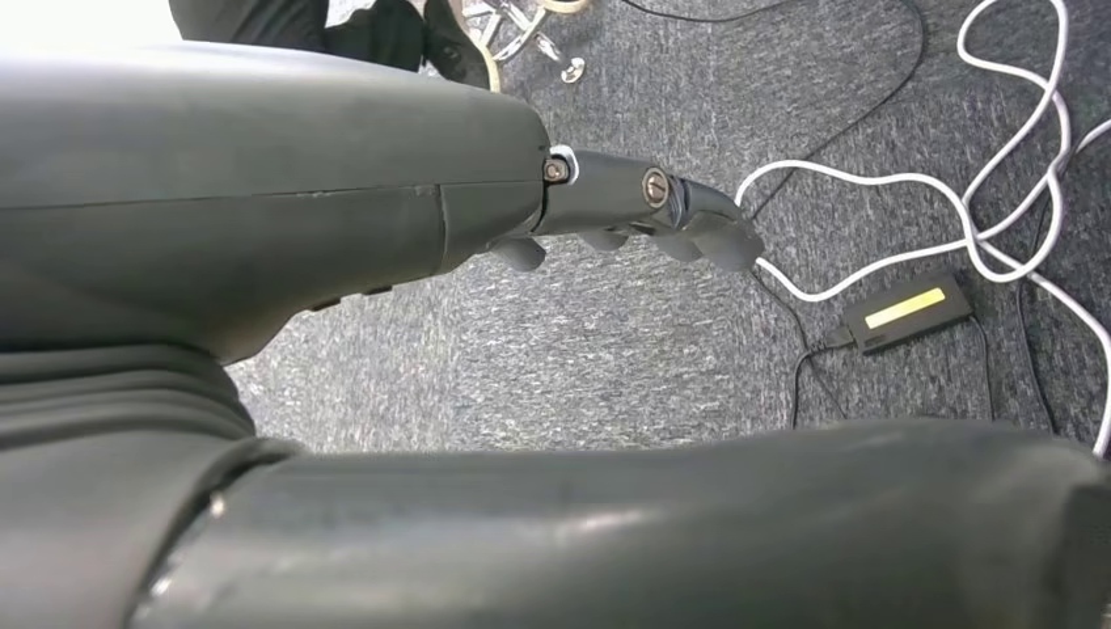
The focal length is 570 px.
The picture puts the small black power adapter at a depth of 0.44 meters.
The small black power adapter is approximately 0.04 meters in width.
